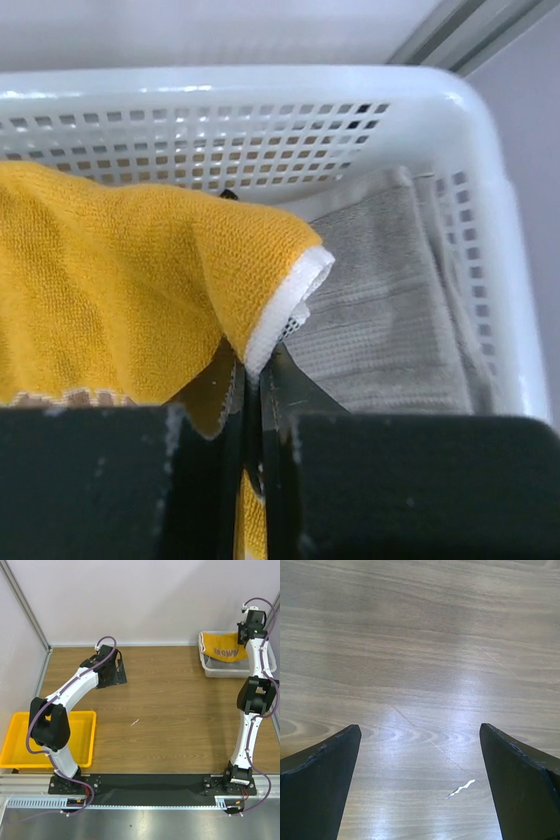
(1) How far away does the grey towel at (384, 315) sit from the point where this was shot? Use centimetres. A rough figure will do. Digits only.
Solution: 27
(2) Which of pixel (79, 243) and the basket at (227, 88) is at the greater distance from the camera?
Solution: basket at (227, 88)
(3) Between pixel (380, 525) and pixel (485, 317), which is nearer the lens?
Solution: pixel (380, 525)
